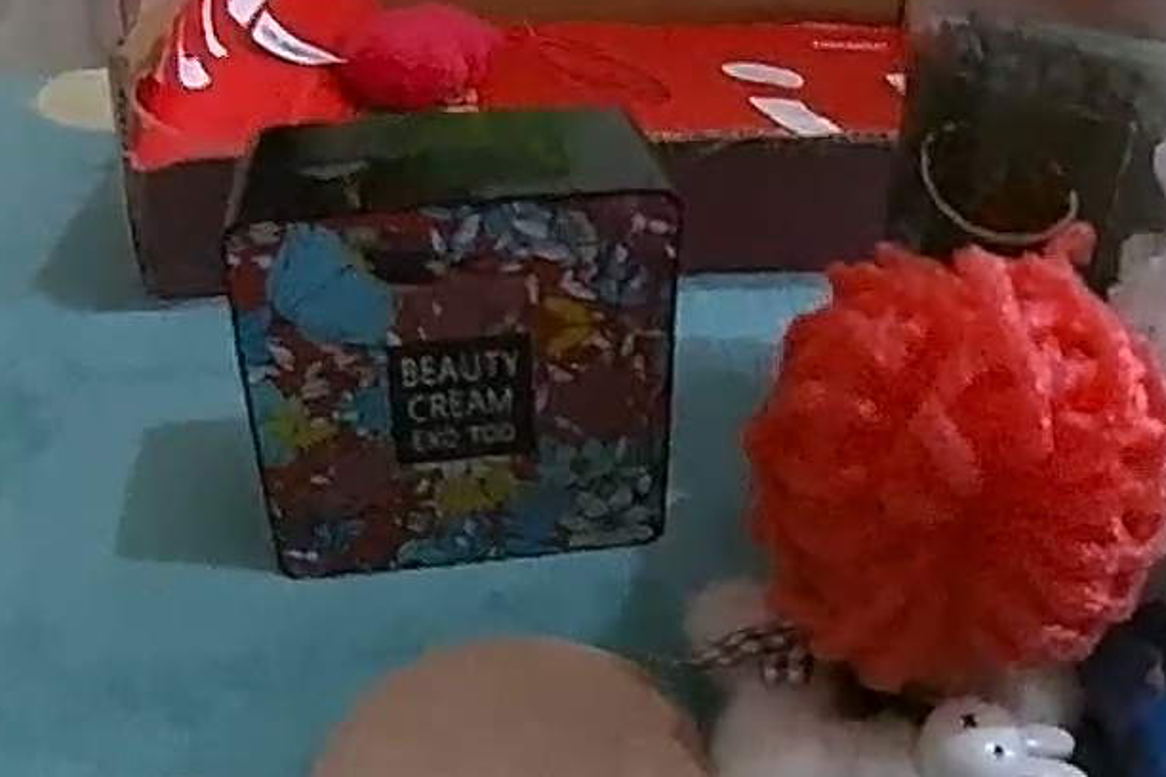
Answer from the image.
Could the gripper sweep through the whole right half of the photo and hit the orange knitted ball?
Yes
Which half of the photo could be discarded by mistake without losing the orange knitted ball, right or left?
Left
